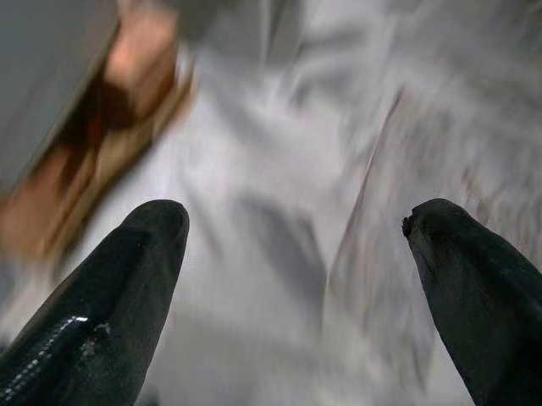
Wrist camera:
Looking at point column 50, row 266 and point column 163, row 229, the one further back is point column 50, row 266.
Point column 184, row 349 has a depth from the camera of 699mm.
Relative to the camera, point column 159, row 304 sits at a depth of 80mm.
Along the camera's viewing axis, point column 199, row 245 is 796mm out.
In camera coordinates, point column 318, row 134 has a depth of 1005mm.
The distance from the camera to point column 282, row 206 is 884mm.
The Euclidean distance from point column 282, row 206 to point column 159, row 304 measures 806mm.
